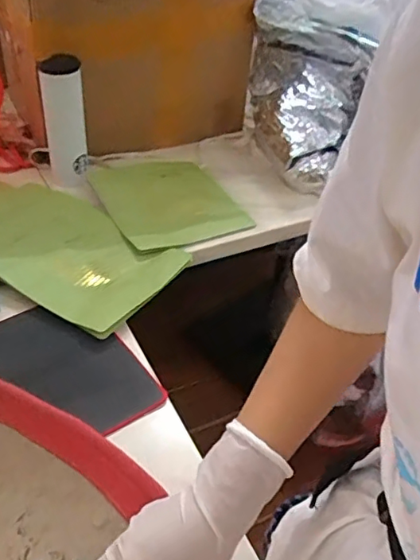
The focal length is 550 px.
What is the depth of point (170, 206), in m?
0.96
